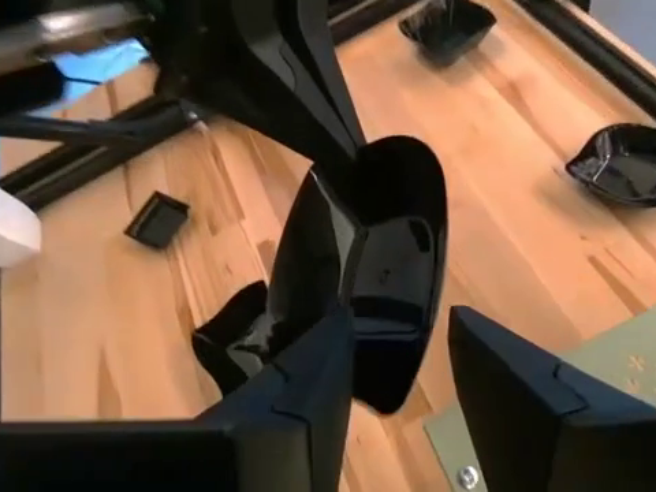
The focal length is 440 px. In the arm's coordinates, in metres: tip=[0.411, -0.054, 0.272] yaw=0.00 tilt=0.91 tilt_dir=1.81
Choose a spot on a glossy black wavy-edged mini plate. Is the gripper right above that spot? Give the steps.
Glossy black wavy-edged mini plate: pixel (637, 164)
Spot straight below the gripper: (424, 346)
Offset right in the picture ≈ 0.161 m
Offset up in the picture ≈ 0.219 m
Picture right, in the arm's axes = (cos(yaw), sin(yaw)) = (cos(0.00), sin(0.00)) = (1.000, 0.000)
Picture up, in the arm's axes = (-sin(yaw), cos(yaw)) = (0.000, 1.000)
Move = offset right · picture right + offset up · picture up = 0.161 · (1.000, 0.000) + 0.219 · (0.000, 1.000) = (0.161, 0.219) m
New position = tip + move = (0.411, -0.054) + (0.161, 0.219) = (0.572, 0.165) m
Length of the move = √(0.161² + 0.219²) = 0.272 m
Lined up (within 0.02 m)? 0.272 ≥ 0.02, so no
